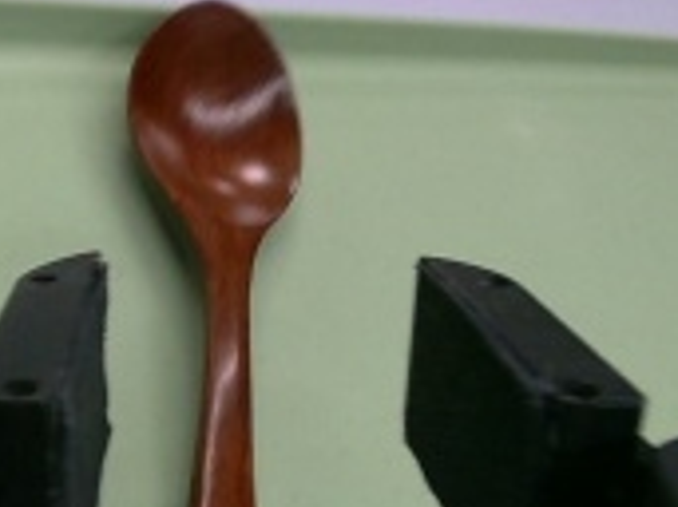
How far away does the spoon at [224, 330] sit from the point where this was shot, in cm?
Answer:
16.2 cm.
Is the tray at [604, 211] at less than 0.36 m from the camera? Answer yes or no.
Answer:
Yes.
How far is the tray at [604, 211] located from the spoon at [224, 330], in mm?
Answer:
143 mm.
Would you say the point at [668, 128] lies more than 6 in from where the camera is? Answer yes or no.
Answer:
Yes.
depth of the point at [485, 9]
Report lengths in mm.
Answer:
330 mm.
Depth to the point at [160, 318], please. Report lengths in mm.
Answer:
165 mm.
